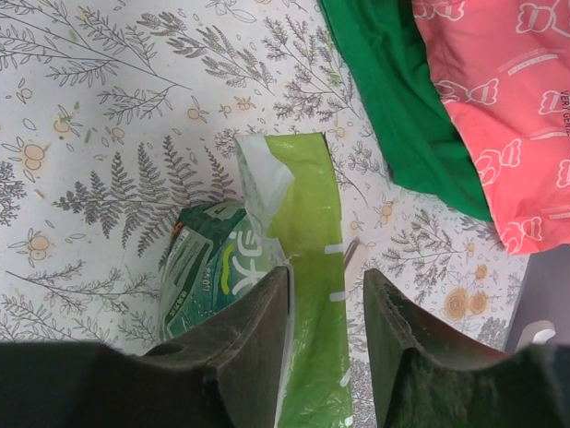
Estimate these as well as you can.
Does the green cloth @ column 376, row 37 lie closer than 8 inches to the tips of the claw?
Options: Yes | No
=> No
